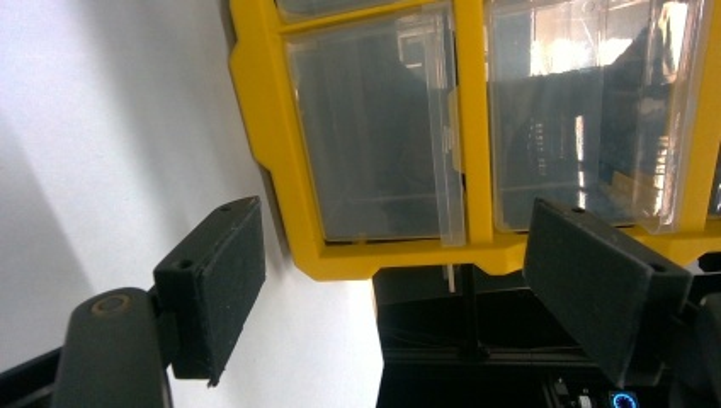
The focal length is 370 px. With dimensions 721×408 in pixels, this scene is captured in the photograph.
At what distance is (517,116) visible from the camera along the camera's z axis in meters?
0.177

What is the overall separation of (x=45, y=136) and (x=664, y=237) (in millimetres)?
245

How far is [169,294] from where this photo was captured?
66mm

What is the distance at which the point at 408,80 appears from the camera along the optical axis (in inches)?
6.94

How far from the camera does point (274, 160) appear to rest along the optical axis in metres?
0.194

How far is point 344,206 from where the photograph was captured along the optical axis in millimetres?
206

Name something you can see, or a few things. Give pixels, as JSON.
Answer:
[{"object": "clear drawer", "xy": [374, 128]}]

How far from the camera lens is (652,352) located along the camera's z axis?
0.230ft

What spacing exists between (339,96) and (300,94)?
0.067 ft

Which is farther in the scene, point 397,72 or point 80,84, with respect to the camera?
point 397,72

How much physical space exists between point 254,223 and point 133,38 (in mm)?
87

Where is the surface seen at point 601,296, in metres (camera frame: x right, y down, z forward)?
(0.050, 0.020, 0.077)

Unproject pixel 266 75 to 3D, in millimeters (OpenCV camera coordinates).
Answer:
(-45, -62, 178)

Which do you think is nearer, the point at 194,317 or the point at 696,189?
the point at 194,317

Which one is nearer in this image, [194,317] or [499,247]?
[194,317]

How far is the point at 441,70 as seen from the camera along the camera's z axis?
17.1 cm

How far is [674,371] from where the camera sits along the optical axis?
0.066 m

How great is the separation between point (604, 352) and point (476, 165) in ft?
0.381
